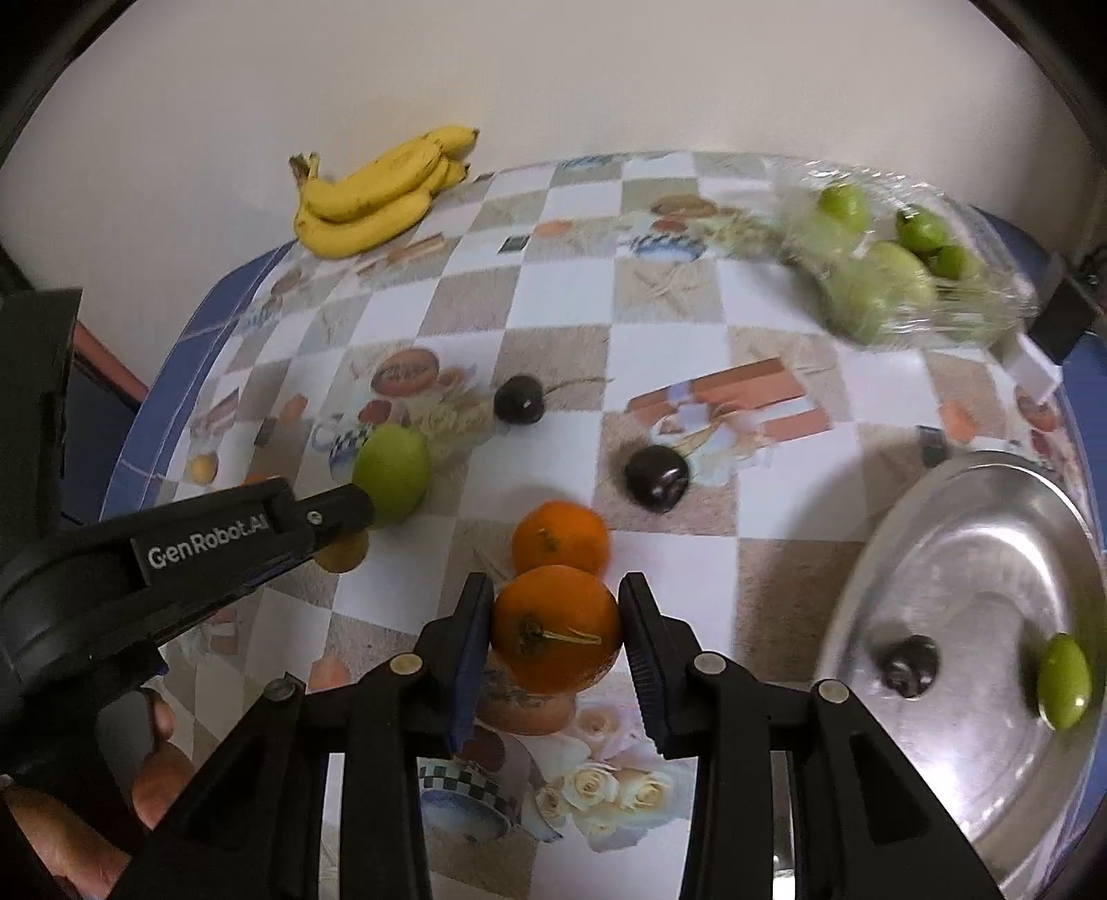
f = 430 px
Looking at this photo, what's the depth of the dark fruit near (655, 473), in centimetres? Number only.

16.8

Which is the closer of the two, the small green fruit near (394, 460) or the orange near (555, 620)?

orange

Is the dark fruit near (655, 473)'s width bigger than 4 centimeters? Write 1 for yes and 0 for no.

0

